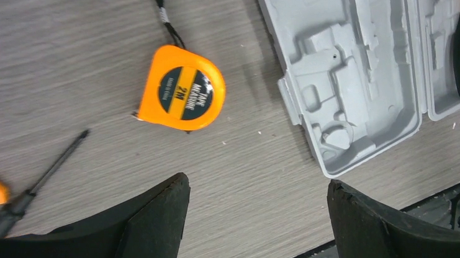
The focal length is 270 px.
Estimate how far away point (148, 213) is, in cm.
9.5
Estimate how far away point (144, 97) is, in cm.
19.4
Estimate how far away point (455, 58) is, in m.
0.27
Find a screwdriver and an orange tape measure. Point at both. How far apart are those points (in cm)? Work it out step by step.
Screwdriver: pixel (53, 169), depth ≈ 20.9 cm
Orange tape measure: pixel (181, 88), depth ≈ 19.8 cm
Difference in the image plane ≈ 12.1 cm
Depth difference = 20.9 − 19.8 = 1.1 cm
Distance = √(difference in the image plane² + depth difference²) = √(12.1² + 1.1²) = 12.1 cm
